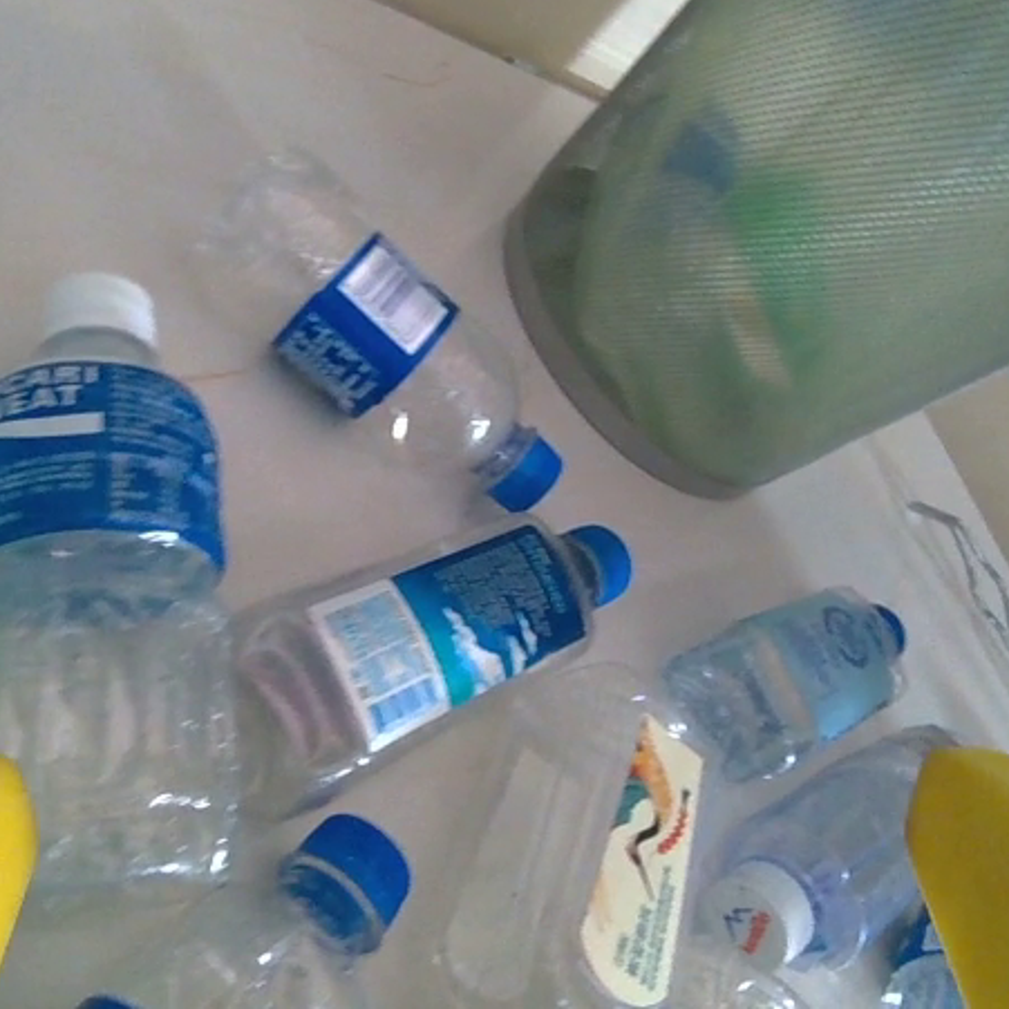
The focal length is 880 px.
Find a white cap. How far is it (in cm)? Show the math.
Position in the image: (106, 303)
Edges: (45, 301), (154, 313)
Apparent size = sqrt((154 - 45)^2 + (313 - 301)^2) = 110 px
Actual size: about 2.9 cm
Distance from the camera = focal length * actual size / apparent size = 880 * 2.9 / 110 = 23.2 cm
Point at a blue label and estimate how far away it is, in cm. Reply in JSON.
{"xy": [77, 444], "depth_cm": 19.9}
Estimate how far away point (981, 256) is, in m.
0.318
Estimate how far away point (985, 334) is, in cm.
35.1
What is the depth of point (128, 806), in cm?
17.2
